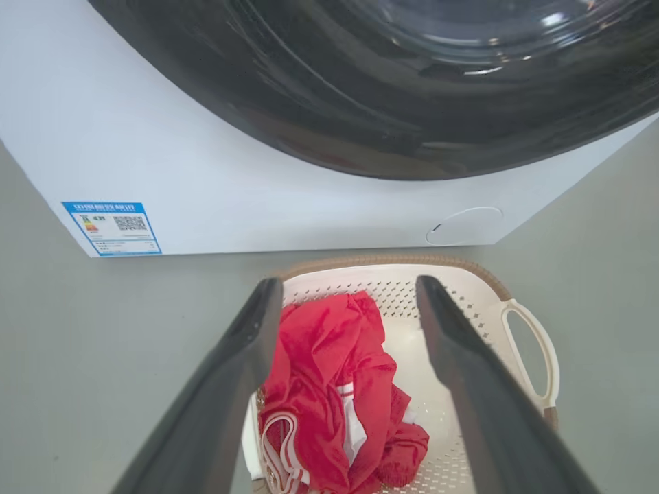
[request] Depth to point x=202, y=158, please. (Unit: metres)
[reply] 0.314 metres.
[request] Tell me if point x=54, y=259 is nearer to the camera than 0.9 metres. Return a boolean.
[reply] True
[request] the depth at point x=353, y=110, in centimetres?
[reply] 25.1 centimetres.
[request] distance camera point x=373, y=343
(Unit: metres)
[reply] 0.373 metres.
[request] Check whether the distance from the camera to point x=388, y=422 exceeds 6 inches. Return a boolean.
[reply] True
